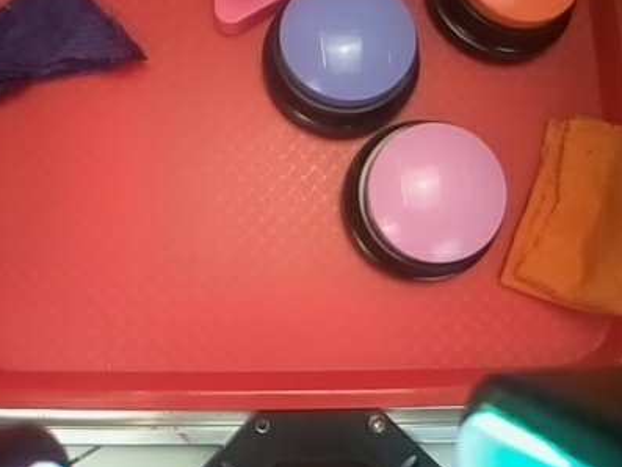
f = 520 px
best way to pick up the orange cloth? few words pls Pinch a folded edge and lift
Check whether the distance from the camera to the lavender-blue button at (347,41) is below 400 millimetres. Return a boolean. true
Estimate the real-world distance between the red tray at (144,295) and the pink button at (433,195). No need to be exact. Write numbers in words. one hundred sixty-one millimetres
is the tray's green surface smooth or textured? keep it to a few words It's red, not green, and textured
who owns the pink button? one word Unknown
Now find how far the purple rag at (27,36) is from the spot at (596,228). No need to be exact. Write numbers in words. three hundred twenty-nine millimetres
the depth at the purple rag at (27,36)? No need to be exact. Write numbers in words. two hundred seventy-six millimetres
